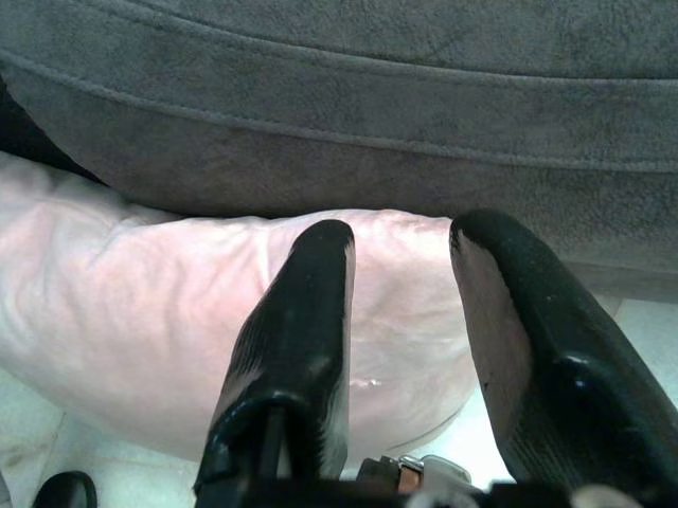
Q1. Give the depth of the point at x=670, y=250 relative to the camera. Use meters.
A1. 0.258m.

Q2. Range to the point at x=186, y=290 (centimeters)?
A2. About 24.8cm.

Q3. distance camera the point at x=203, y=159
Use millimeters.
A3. Around 233mm.

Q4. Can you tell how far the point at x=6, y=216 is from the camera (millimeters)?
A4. I'd estimate 267mm.

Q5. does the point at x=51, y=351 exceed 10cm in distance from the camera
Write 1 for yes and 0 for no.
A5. 1

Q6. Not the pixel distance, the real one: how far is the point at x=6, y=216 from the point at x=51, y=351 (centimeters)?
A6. My estimate is 9.0cm.

